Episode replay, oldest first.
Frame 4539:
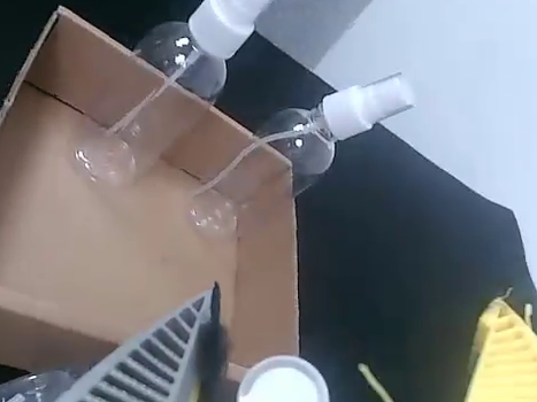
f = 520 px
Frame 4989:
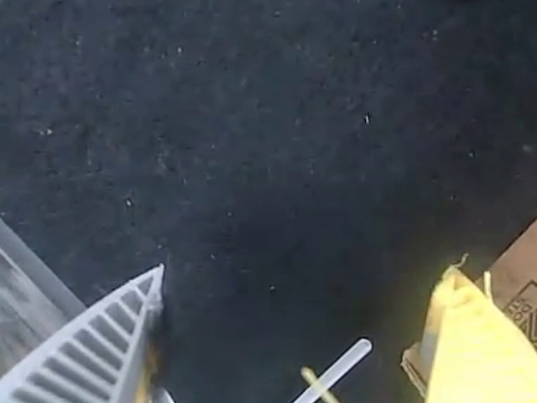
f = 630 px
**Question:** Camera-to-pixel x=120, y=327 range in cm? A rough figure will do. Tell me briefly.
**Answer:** That's 11 cm.

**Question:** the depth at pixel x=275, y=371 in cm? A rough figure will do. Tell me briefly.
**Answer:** Estimated at 16 cm.

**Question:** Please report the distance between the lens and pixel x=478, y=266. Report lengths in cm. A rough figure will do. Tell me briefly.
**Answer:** Depth: 16 cm.

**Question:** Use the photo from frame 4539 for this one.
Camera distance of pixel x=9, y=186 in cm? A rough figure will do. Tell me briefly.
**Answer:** 26 cm.

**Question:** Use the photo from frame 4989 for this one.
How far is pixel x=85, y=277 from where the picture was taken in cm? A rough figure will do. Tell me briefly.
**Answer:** Estimated at 15 cm.

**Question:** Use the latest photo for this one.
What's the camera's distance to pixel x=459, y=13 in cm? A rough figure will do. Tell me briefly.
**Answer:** 14 cm or so.

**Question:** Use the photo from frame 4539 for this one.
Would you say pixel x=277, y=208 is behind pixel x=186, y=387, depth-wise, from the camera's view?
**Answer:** Yes.

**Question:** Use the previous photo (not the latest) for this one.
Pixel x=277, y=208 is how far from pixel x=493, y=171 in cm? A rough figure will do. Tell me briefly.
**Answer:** My estimate is 58 cm.

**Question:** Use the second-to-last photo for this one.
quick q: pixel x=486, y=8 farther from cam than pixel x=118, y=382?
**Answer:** Yes.

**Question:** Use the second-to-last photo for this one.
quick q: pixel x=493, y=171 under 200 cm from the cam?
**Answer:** Yes.

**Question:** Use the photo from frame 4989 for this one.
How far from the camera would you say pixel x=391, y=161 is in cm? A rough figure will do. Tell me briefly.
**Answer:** It's about 15 cm away.

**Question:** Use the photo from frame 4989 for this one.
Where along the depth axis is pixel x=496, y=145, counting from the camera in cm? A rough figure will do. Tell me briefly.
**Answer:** It's roughly 15 cm from the lens.

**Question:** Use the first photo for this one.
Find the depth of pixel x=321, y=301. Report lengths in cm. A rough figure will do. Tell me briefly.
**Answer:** About 37 cm.

